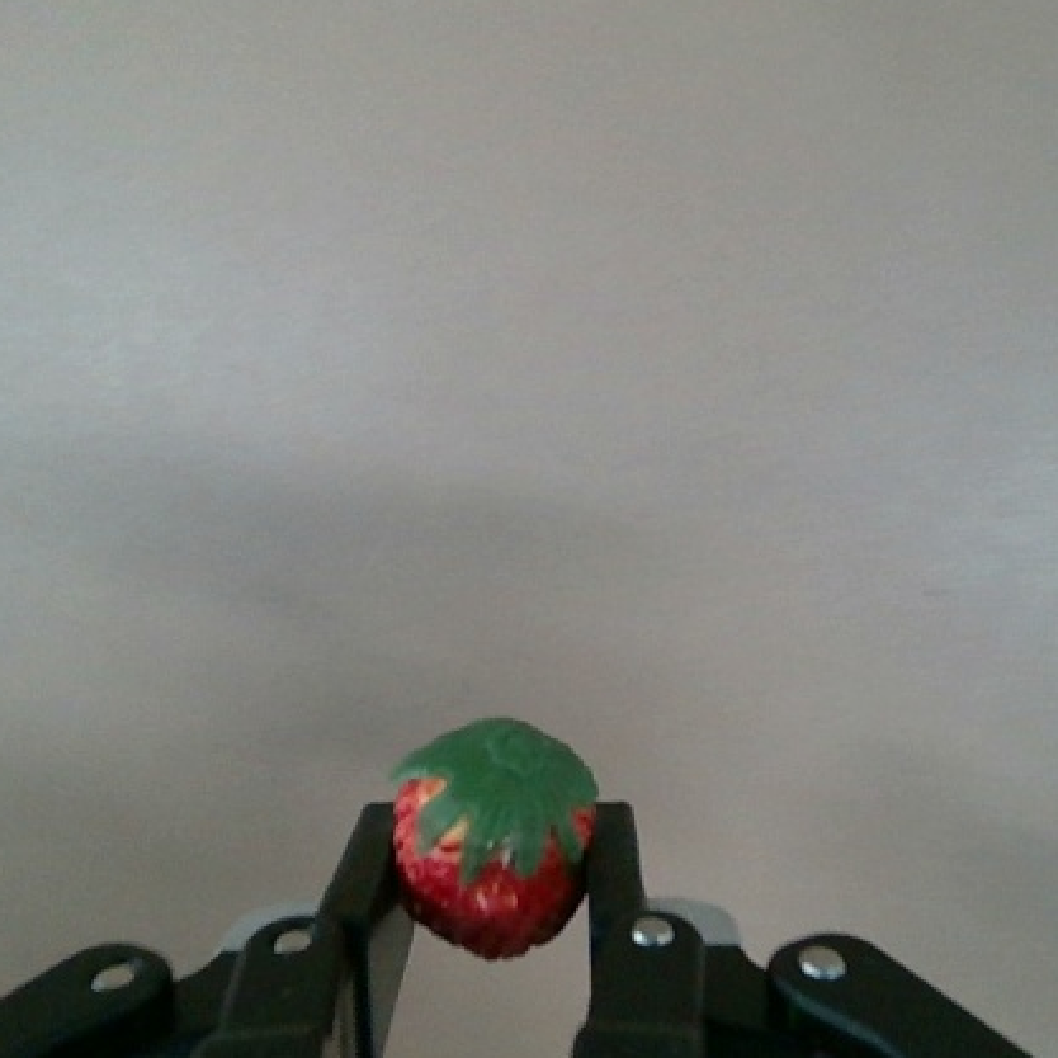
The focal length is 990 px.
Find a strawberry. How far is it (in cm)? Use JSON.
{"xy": [496, 797], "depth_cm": 13.7}
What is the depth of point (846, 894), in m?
0.280
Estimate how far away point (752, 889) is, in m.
0.284
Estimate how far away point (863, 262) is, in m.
0.282
